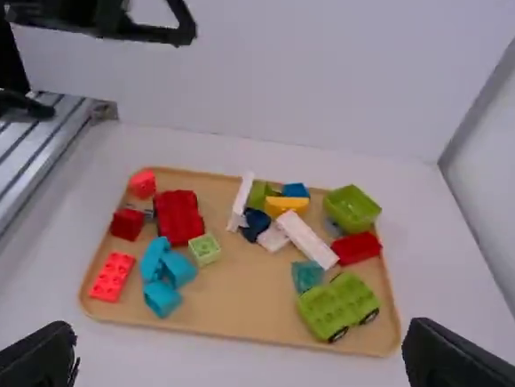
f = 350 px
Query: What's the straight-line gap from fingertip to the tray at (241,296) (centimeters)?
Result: 34.1
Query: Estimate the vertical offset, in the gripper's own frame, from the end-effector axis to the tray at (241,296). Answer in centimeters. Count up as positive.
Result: -20.8
